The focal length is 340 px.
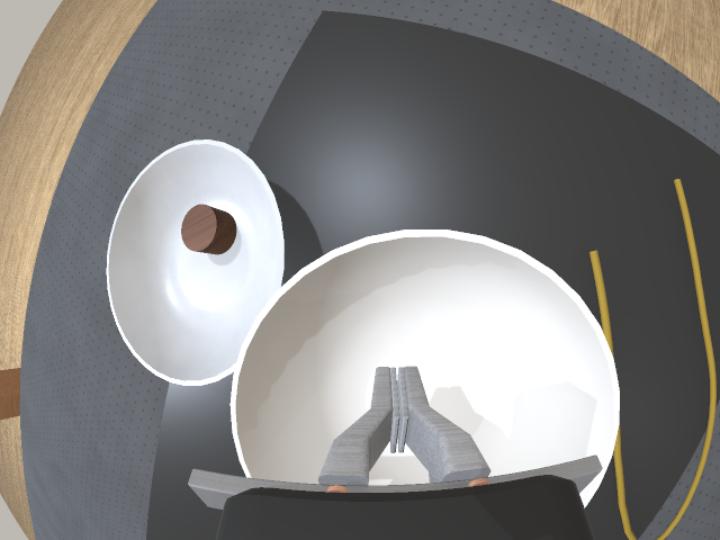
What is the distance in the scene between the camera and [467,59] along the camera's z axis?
0.190m

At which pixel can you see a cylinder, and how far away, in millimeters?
(208, 230), 196 millimeters

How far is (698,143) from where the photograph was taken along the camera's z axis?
0.146 meters

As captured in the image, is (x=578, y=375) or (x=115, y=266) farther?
(x=115, y=266)

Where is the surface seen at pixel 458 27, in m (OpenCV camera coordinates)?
(0.069, -0.170, 0.192)

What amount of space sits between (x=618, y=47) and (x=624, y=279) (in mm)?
171

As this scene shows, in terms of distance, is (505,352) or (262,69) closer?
(505,352)

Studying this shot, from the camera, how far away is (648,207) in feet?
0.518

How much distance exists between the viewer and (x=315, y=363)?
7.17 inches

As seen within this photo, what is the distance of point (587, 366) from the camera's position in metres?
0.124

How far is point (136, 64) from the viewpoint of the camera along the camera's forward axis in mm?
272

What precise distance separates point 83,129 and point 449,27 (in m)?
0.398

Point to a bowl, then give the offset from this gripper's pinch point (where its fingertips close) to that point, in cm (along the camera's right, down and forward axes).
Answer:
(462, 342), offset (4.3, -0.3, 6.0)

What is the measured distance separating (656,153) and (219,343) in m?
0.312

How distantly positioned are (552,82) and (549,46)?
0.107 ft

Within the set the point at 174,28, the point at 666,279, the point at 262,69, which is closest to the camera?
the point at 666,279

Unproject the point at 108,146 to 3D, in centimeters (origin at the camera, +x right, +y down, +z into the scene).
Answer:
(-25.6, -12.6, 27.0)

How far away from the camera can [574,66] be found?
172 millimetres

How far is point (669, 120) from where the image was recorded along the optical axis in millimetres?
153
